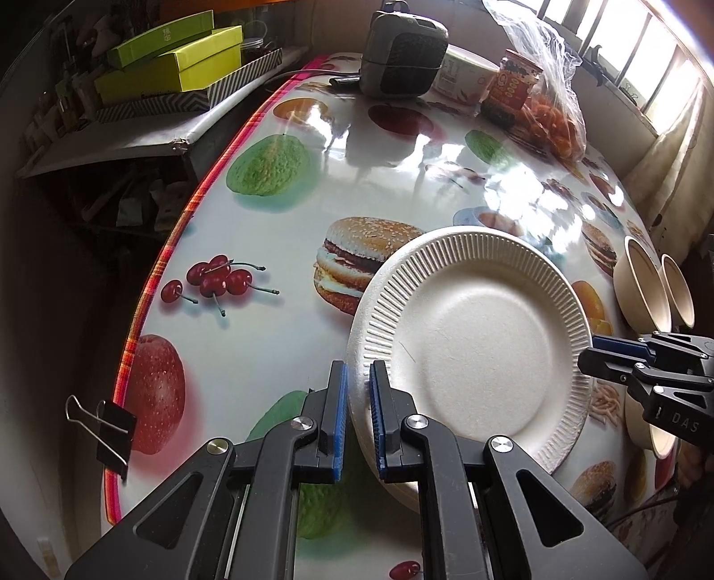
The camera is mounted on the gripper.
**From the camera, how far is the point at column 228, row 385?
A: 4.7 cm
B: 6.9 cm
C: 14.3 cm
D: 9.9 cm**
C: 14.3 cm

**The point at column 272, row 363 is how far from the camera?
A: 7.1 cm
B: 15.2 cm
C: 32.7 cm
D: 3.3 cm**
B: 15.2 cm

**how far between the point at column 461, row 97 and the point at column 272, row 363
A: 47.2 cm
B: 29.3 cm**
A: 47.2 cm

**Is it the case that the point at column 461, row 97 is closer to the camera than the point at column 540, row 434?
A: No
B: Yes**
A: No

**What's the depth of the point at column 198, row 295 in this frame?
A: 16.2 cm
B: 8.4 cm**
A: 16.2 cm

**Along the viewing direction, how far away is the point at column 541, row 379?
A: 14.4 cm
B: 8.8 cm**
A: 14.4 cm

